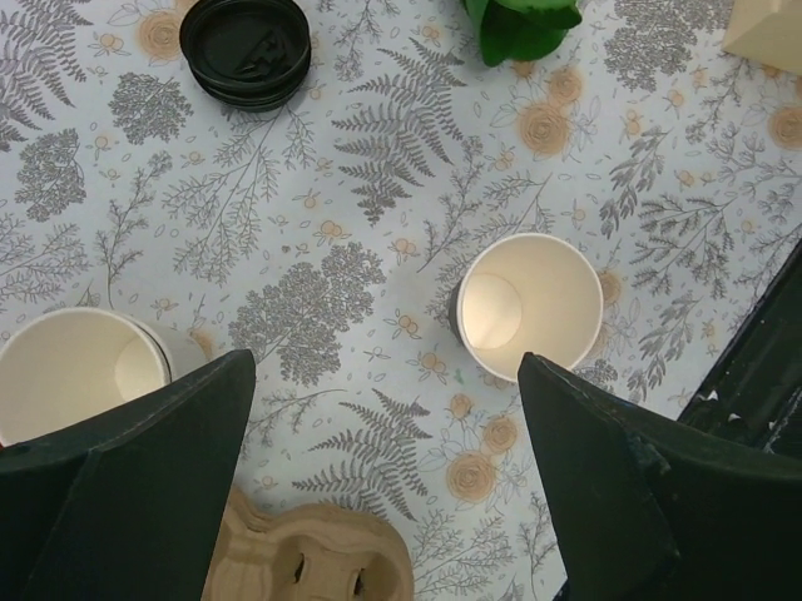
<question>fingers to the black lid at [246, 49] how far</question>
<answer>My estimate: 31.8 centimetres.</answer>
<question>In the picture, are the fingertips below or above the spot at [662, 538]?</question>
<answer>In the picture, the fingertips are above the spot at [662, 538].</answer>
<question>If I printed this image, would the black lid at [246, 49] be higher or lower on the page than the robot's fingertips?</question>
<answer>The black lid at [246, 49] is higher in the image.</answer>
